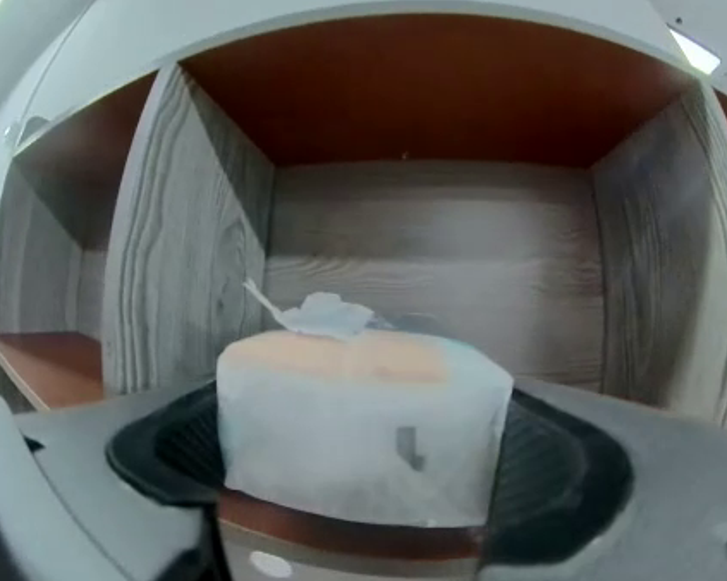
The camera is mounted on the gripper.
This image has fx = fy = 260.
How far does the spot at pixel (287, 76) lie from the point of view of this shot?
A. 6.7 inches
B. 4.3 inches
B
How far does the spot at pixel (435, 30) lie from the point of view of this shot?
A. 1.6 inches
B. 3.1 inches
B
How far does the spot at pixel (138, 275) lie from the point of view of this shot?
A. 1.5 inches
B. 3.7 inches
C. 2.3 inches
B
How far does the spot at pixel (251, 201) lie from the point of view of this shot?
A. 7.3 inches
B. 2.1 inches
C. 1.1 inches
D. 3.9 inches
A
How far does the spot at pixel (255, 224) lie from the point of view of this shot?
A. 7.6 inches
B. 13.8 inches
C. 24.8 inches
A
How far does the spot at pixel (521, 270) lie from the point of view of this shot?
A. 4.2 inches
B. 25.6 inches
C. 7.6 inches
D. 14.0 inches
C
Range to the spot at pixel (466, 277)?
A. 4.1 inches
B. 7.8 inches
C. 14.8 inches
B
